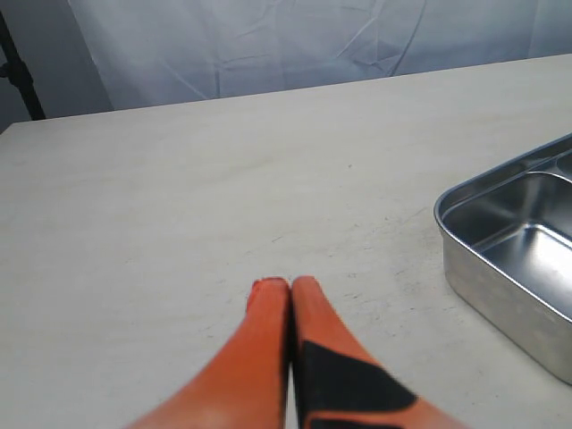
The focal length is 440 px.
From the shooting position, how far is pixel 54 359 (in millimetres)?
319

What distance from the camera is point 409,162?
0.47m

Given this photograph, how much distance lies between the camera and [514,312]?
0.26m

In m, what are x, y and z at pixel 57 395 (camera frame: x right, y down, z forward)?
(-0.151, 0.133, 0.295)

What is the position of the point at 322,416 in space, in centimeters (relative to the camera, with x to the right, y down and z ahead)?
(0.5, 3.0, 6.1)

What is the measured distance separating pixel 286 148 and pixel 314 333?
44.5 centimetres

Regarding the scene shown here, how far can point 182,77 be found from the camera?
0.71 meters

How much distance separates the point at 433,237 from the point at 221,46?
0.47m

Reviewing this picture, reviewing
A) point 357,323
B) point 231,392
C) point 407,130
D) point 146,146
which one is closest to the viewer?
point 231,392

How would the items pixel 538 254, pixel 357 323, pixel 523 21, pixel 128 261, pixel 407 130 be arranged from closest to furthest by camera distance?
pixel 357 323
pixel 538 254
pixel 128 261
pixel 407 130
pixel 523 21

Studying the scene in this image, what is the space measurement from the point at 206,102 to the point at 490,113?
1.292 ft

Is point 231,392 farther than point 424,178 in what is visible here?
No

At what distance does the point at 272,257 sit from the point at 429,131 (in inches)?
10.29

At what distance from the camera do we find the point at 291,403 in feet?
0.88

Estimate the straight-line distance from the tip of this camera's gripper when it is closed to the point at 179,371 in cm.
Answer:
21.1

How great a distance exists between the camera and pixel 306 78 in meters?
0.72

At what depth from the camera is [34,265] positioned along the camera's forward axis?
405 millimetres

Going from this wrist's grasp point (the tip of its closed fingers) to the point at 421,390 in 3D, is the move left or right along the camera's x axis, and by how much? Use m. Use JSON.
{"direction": "right", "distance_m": 0.080}

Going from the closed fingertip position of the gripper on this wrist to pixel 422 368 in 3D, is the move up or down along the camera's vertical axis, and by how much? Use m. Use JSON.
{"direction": "down", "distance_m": 0.078}

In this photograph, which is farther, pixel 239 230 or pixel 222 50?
pixel 222 50

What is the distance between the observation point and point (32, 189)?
1.700 feet

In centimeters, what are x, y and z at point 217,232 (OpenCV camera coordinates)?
(-6.3, 3.6, 41.2)

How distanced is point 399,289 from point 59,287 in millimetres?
282

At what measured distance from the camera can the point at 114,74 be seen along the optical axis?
0.70 meters

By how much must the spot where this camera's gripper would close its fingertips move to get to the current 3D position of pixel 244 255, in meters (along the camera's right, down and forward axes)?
(-0.037, 0.021, 0.263)

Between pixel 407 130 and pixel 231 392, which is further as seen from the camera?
pixel 407 130

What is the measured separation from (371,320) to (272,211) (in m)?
0.15
